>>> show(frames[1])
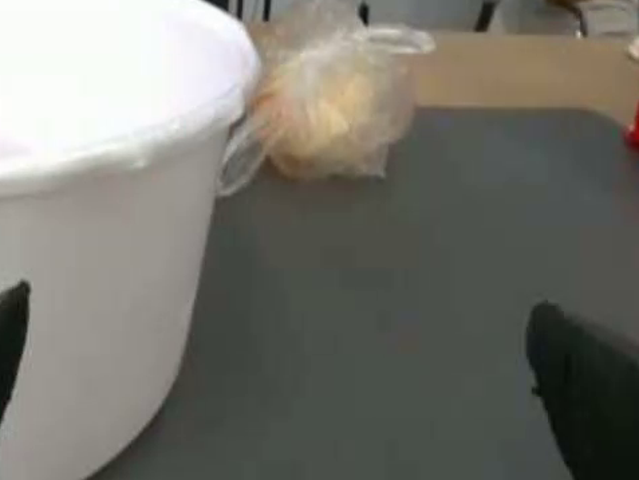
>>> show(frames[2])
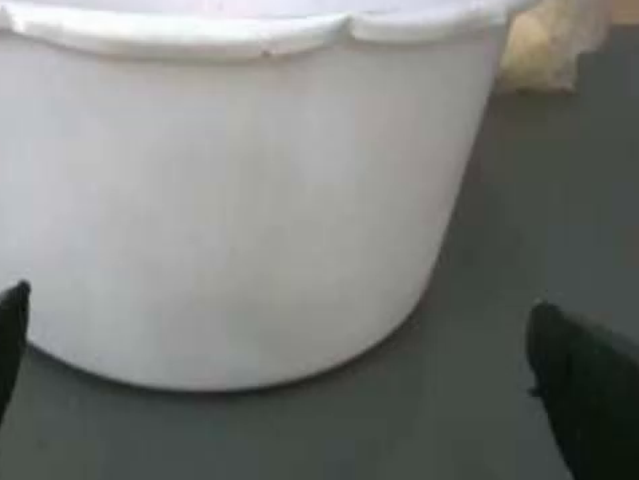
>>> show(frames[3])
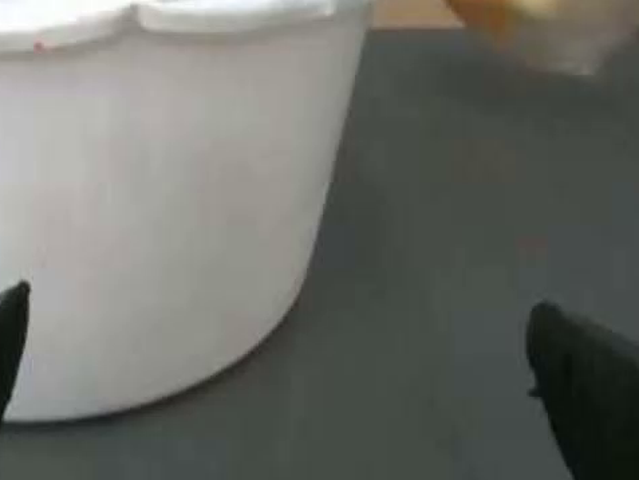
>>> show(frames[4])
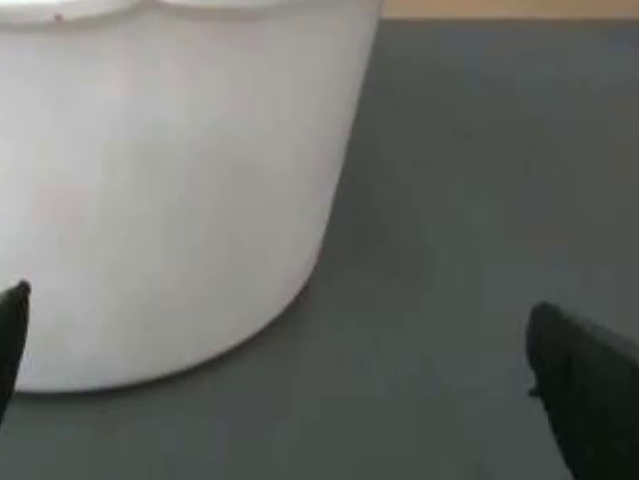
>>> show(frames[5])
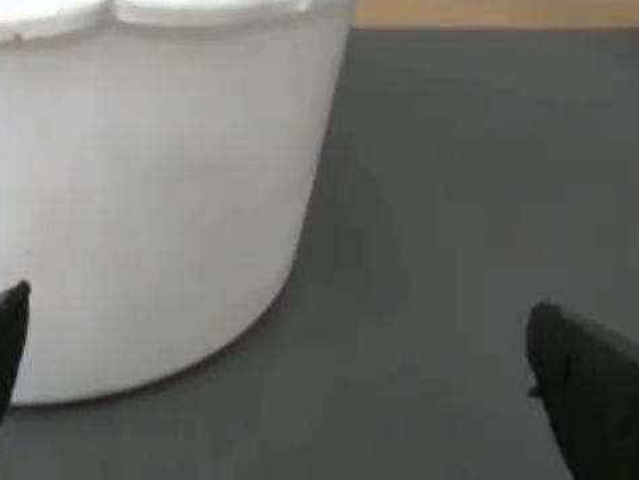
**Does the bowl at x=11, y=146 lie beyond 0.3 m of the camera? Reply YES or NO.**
NO

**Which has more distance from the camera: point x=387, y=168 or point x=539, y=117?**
point x=539, y=117

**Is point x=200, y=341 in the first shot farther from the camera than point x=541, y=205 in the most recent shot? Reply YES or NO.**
NO

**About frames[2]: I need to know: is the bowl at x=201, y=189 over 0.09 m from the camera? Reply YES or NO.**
YES

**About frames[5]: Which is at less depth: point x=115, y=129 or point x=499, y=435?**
point x=115, y=129

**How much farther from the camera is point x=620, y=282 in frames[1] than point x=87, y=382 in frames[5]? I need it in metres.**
0.214 m

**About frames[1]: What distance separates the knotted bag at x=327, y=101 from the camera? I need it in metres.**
0.414 m

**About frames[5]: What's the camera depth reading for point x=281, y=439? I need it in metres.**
0.193 m

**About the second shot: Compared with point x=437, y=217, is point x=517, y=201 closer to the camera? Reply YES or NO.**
NO

